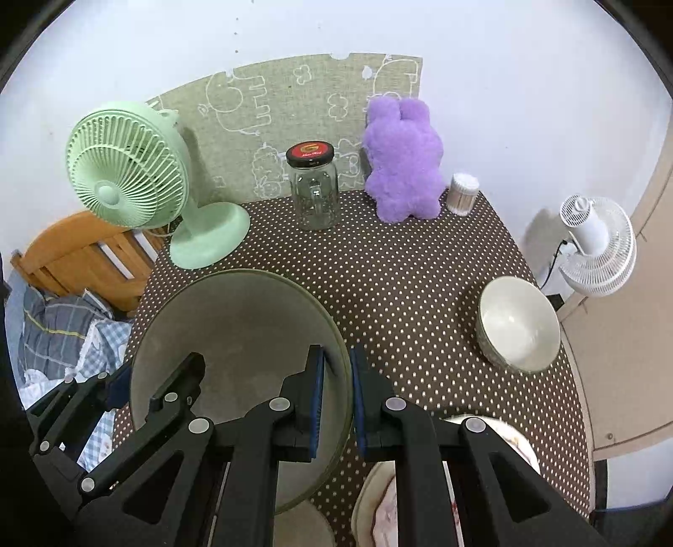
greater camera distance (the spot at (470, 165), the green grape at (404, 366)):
no green grape visible
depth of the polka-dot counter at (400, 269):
14.8 inches
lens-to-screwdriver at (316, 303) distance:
not in frame
